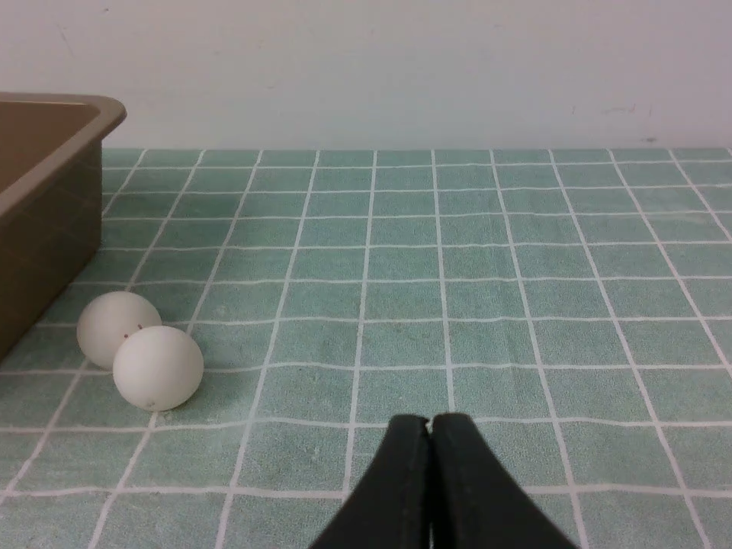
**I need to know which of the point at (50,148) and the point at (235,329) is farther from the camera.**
The point at (50,148) is farther.

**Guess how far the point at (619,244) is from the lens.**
About 0.446 metres.

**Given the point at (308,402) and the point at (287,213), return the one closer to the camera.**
I'd say the point at (308,402).

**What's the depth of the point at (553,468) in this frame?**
The depth is 0.298 metres.

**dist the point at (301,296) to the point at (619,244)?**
The distance is about 0.209 metres.

